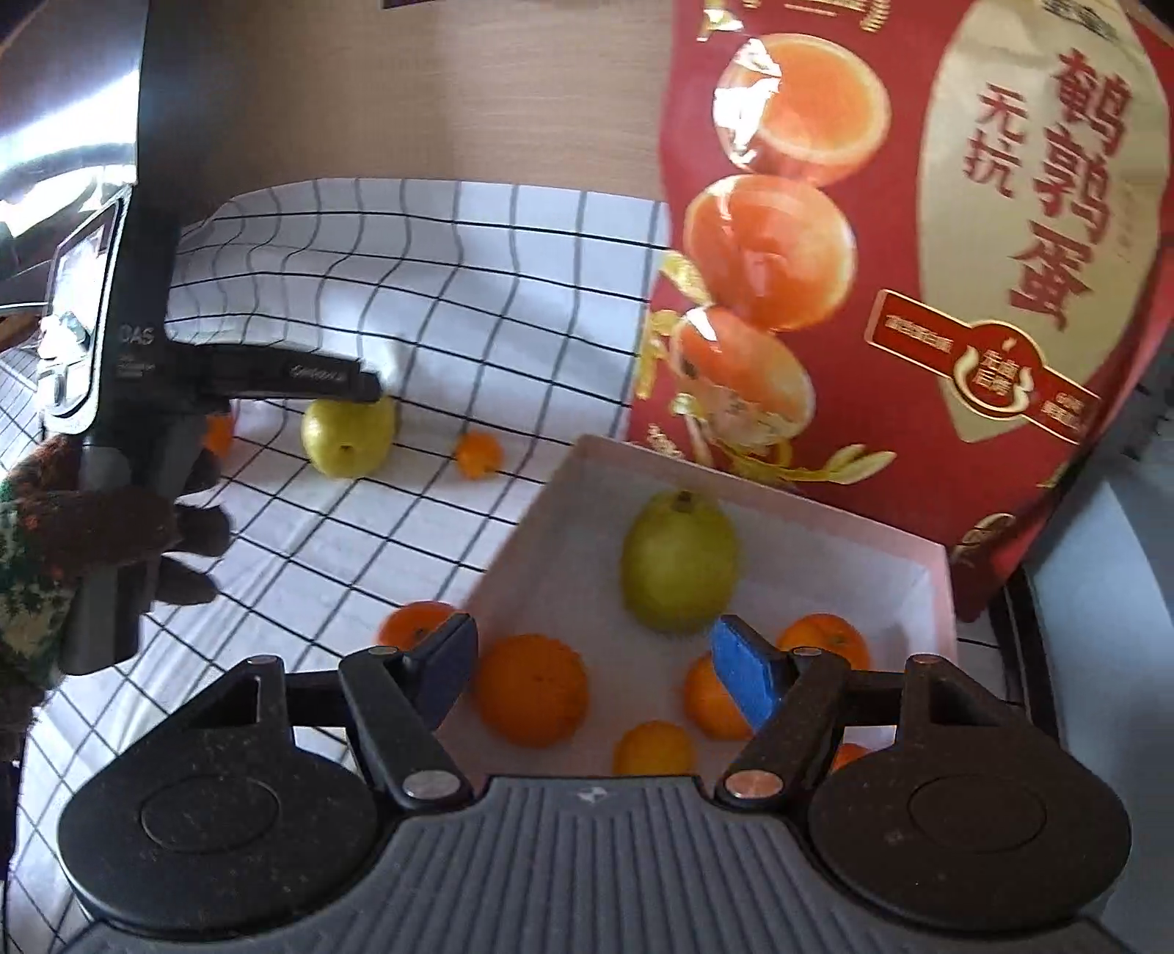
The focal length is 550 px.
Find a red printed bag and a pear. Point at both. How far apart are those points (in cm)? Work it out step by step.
Red printed bag: at (918, 257), depth ≈ 17.7 cm
Pear: at (679, 562), depth ≈ 23.4 cm
Gap in the image plane ≈ 15.5 cm
Depth gap = 23.4 - 17.7 = 5.7 cm
Straight-line distance = √(gap in the image plane² + depth gap²) = √(15.5² + 5.7²) = 16.5 cm
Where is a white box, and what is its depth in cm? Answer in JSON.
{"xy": [558, 485], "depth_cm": 25.3}
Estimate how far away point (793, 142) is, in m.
0.183
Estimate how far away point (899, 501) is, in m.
0.234
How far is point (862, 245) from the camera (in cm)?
18.8
